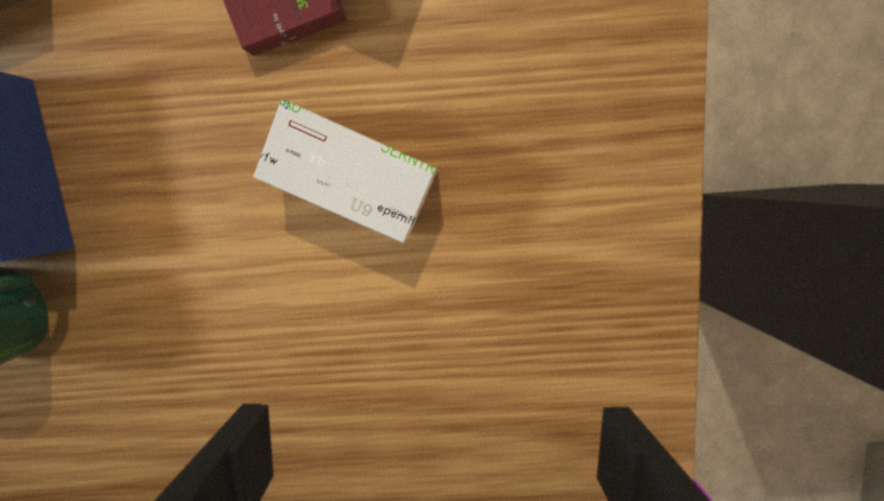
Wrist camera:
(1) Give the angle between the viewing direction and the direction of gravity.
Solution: 10 degrees
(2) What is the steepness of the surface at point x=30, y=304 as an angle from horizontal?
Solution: 88 degrees
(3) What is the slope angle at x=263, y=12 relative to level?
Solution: 0 degrees
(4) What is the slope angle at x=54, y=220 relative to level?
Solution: 90 degrees
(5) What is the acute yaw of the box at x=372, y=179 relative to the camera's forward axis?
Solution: 70 degrees
